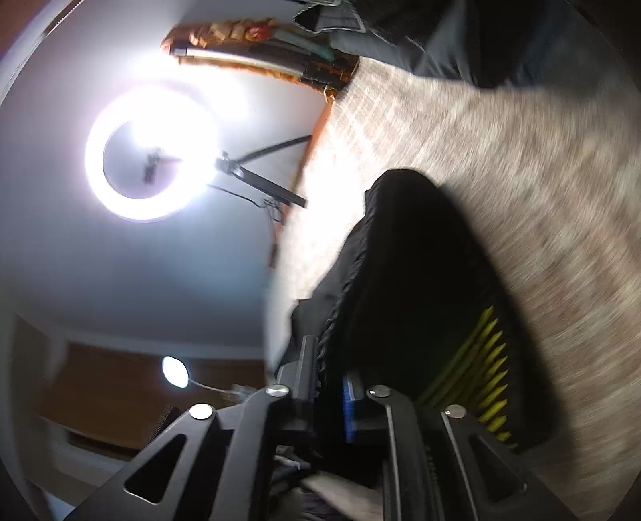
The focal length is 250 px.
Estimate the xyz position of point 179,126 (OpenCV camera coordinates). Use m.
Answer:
(-0.283, -0.300, 0.359)

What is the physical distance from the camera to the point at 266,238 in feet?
2.39

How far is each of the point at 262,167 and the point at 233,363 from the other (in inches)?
67.37

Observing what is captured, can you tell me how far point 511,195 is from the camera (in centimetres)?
9.5

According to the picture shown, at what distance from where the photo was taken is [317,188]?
1.207 ft

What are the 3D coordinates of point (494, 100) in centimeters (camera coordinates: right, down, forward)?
(10.4, -10.7, 9.2)

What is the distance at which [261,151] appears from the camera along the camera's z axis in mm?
423

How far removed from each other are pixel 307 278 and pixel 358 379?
0.970 feet

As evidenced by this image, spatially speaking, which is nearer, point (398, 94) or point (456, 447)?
point (456, 447)

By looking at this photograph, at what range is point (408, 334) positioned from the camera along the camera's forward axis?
0.11m

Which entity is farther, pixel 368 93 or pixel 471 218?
pixel 368 93

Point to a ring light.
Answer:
[150,152]

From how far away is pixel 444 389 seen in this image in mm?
109

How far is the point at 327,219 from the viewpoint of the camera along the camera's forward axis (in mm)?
325

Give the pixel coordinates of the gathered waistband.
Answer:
(356, 264)

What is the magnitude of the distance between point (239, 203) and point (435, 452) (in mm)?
633

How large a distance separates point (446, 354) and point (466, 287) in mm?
37

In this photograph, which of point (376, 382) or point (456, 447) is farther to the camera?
point (376, 382)

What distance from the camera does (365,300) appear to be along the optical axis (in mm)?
110
